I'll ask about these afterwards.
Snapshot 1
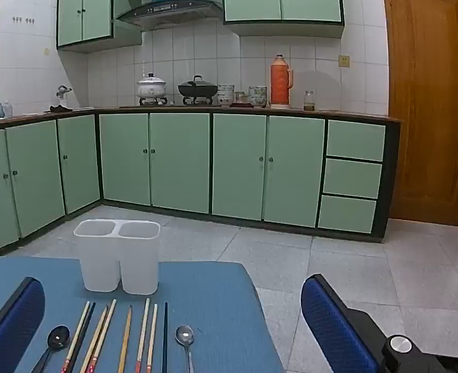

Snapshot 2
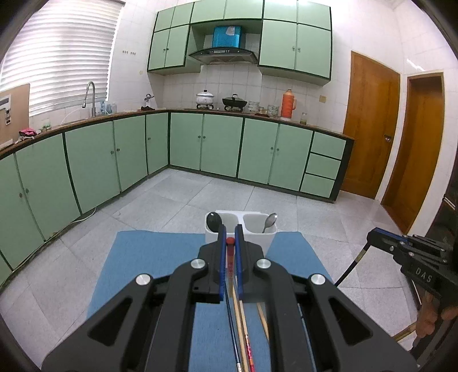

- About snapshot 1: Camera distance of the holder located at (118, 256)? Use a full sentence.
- Seen from the camera, the holder located at (118, 256) lies at a depth of 0.52 m.
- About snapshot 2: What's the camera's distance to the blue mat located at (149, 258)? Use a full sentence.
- The blue mat located at (149, 258) is at a depth of 0.38 m.
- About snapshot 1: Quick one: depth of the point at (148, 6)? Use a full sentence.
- As far as I can tell, the point at (148, 6) is 1.98 m from the camera.
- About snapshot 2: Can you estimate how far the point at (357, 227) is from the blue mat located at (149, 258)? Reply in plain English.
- Straight-line distance, the blue mat located at (149, 258) to the point at (357, 227): 1.80 m.
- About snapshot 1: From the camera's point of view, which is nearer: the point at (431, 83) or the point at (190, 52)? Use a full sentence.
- When the point at (431, 83) and the point at (190, 52) are compared by distance to the camera, the closer is the point at (431, 83).
